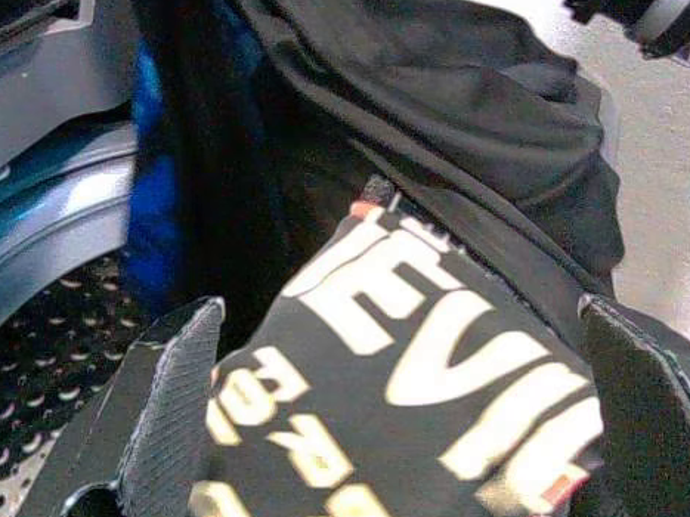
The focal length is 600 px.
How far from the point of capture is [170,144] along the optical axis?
34.3 centimetres

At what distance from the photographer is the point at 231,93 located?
299 millimetres

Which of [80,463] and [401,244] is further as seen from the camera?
[401,244]

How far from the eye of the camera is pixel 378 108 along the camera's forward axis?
25.5cm

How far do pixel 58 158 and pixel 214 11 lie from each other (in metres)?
0.239

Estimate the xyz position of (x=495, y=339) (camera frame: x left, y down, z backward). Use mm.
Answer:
(-50, 27, -200)

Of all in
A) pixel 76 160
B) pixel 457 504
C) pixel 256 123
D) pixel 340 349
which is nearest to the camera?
pixel 457 504

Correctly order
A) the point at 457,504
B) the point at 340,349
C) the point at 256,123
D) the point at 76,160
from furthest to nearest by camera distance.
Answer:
the point at 76,160 → the point at 256,123 → the point at 340,349 → the point at 457,504

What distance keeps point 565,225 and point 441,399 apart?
4.55 inches

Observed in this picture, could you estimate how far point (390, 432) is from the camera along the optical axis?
0.596 feet

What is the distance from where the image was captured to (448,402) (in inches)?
7.35

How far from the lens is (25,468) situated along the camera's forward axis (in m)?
0.519

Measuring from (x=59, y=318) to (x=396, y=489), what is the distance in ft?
1.473

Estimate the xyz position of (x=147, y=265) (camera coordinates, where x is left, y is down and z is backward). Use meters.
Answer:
(0.155, 0.005, -0.459)

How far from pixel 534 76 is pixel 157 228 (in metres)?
0.266

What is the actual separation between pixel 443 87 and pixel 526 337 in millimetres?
119

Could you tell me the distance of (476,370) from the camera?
19.3 centimetres

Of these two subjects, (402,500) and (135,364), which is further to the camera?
(402,500)

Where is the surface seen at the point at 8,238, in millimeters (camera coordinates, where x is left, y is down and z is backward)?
(255, -15, -437)

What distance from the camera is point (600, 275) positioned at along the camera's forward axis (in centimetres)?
27.1

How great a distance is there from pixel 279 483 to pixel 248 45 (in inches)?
7.97

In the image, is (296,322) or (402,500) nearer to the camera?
(402,500)

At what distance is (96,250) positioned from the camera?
502 millimetres
